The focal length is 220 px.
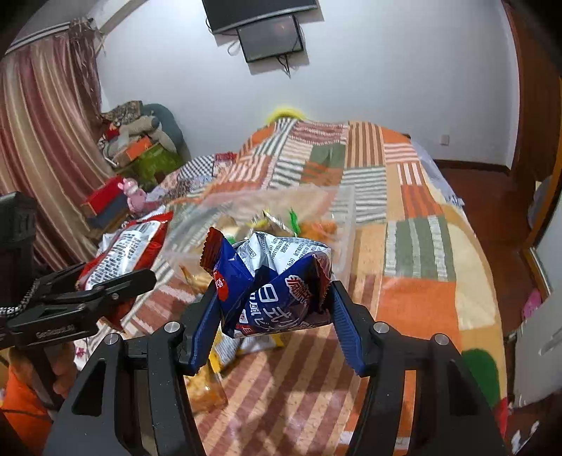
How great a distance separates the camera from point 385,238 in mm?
277

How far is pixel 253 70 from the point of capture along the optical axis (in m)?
1.197

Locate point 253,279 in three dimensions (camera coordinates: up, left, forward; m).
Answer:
(-0.021, 0.010, 0.096)

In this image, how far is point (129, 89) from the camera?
4.355 ft

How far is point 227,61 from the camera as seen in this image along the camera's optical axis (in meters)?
1.163

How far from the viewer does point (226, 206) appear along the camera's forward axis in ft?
1.267

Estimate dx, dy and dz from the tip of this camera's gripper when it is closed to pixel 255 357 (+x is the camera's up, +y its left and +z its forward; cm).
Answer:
(-8.9, 2.0, 6.2)

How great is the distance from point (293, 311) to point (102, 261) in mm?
158

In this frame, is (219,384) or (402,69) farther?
(402,69)

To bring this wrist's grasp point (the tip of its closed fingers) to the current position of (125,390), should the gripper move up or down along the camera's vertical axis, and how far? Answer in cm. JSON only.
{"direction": "down", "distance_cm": 1.7}

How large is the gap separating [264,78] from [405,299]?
5.100 feet

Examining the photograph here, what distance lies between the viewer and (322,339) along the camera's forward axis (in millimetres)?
197

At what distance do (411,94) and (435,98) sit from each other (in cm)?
21.0

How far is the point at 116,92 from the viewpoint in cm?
133.7

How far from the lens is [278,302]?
0.092 metres

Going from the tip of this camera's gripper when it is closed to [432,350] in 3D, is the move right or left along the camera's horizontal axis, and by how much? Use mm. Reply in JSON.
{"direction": "right", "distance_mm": 56}

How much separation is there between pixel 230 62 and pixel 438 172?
4.798 feet

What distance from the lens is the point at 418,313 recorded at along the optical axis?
187 millimetres

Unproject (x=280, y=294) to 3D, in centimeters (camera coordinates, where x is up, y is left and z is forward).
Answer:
(-2.6, -0.2, 9.0)

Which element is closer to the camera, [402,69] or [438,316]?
[438,316]

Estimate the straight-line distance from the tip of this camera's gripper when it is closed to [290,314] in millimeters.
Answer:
32

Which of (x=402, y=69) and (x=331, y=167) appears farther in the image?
(x=402, y=69)

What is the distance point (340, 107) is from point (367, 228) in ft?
4.376

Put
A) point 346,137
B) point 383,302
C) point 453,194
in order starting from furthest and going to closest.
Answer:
point 346,137 → point 453,194 → point 383,302

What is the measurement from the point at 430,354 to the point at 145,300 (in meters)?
0.367

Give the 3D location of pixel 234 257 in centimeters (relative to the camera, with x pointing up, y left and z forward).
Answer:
(-1.2, 1.9, 10.3)

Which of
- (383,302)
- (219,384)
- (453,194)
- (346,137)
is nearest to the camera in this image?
(219,384)
